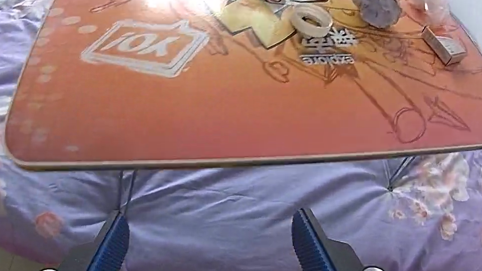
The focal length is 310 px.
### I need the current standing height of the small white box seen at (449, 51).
1.8 centimetres

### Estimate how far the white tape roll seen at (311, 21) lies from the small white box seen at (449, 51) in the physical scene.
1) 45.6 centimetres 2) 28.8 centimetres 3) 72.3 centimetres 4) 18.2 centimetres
4

